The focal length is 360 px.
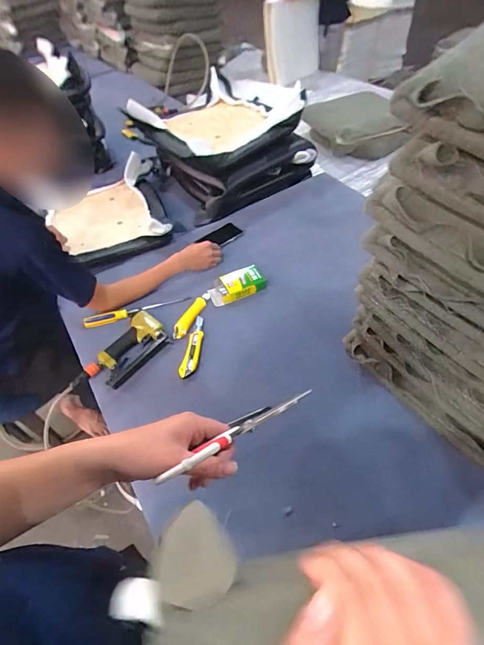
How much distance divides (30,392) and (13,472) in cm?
93.2

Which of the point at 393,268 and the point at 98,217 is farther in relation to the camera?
the point at 98,217

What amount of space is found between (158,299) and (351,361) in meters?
0.578

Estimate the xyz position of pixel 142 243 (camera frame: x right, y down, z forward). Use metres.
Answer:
(-0.336, -0.269, 1.226)

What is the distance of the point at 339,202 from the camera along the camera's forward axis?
1278 millimetres

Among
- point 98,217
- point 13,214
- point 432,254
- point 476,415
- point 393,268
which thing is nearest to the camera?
point 432,254

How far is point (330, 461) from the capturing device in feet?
2.393

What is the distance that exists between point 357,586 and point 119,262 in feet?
3.905

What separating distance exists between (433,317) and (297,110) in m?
1.015

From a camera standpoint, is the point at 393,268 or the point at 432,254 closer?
the point at 432,254

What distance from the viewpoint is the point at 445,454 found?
72.4 centimetres

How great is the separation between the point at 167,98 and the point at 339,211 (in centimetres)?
183.5

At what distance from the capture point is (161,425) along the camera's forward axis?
16.54 inches

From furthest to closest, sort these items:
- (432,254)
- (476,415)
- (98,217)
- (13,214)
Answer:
(98,217)
(13,214)
(476,415)
(432,254)

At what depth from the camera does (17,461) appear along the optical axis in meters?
0.404

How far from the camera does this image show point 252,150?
1.289 metres

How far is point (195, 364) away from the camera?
2.978 feet

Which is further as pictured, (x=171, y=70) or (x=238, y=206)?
(x=171, y=70)

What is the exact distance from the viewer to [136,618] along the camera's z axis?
0.230 m

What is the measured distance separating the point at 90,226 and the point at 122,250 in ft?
0.683

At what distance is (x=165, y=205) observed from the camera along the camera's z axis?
1367 millimetres

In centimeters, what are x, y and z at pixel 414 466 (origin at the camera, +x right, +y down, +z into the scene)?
(33.9, 28.4, 71.1)

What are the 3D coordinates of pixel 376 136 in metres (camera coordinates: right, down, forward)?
(0.683, -0.945, 1.841)
